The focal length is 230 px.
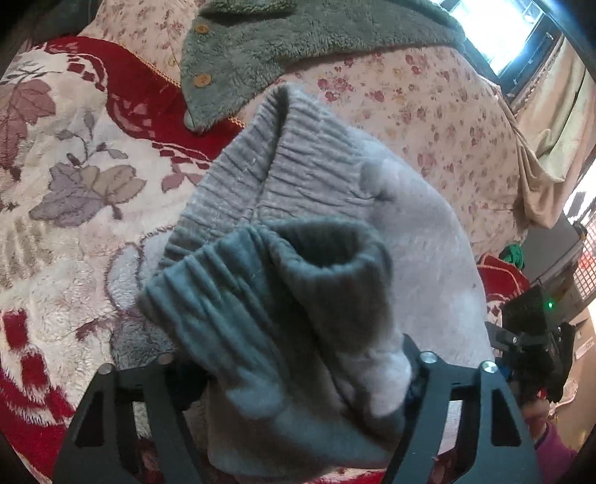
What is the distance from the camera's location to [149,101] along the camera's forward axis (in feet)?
0.832

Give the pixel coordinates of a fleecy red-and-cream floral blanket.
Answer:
[75, 209]

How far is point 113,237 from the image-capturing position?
0.446 ft

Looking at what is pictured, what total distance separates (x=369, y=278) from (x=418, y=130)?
48.9 cm

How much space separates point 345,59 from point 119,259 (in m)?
0.481

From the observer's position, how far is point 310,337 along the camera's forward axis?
7.7cm

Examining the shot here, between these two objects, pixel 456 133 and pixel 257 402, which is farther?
pixel 456 133

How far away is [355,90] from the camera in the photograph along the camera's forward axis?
351 millimetres

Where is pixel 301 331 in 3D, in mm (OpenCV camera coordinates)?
(2, 29, 77)

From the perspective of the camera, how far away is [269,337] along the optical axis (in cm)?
7.5

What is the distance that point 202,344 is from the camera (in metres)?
0.068

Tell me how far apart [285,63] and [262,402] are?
1.417ft

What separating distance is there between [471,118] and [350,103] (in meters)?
0.358

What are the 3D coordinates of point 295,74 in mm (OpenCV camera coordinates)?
(-1, -318, 325)

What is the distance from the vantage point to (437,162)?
1.418ft

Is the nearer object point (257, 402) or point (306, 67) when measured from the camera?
point (257, 402)

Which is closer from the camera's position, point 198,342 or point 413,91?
point 198,342

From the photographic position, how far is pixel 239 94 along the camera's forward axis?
0.291 m
